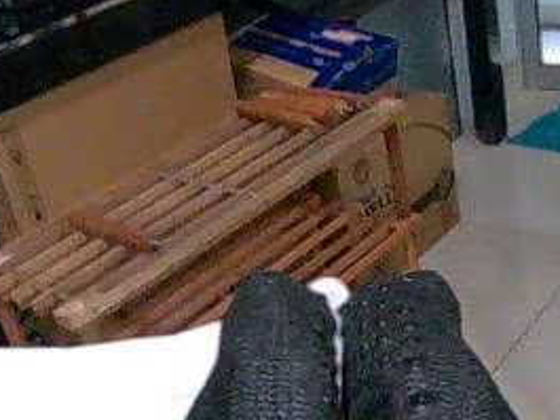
> Does the spot at (24, 283) sit beyond the 230 centimeters mark from the camera?
(A) Yes
(B) No
(B)
> Which is further off, the spot at (313, 117) or the spot at (423, 222)?
(A) the spot at (313, 117)
(B) the spot at (423, 222)
(B)
> What's the as-the-crow-flies distance from the spot at (313, 117) to the spot at (68, 64)?
(A) 32.9 centimeters
(B) 67.8 centimeters
(A)
> In this photo, does the spot at (68, 64) lie less than 230 centimeters from the point the shot was taken from?
(A) Yes
(B) No
(A)
